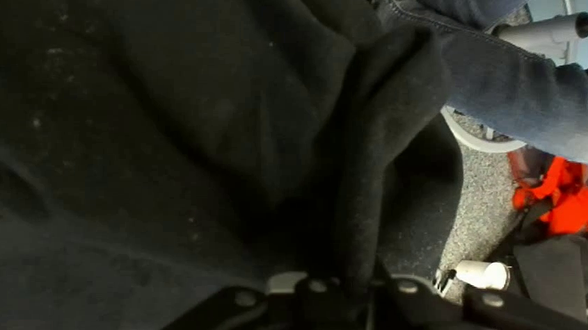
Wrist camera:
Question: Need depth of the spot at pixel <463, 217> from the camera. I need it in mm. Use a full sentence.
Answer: In camera coordinates, the spot at pixel <463, 217> has a depth of 1481 mm.

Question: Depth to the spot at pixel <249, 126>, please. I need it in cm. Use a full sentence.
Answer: The spot at pixel <249, 126> lies at roughly 18.5 cm from the camera.

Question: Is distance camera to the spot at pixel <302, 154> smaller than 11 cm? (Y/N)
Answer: N.

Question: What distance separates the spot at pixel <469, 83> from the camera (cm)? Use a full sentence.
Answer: From the viewpoint of this photo, the spot at pixel <469, 83> is 74.5 cm away.

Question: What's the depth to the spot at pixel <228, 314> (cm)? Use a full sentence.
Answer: Measured from the camera, the spot at pixel <228, 314> is 11.1 cm away.

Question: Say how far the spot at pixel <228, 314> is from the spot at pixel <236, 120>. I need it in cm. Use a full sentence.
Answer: Measured in 3D, the distance from the spot at pixel <228, 314> to the spot at pixel <236, 120> is 8.8 cm.

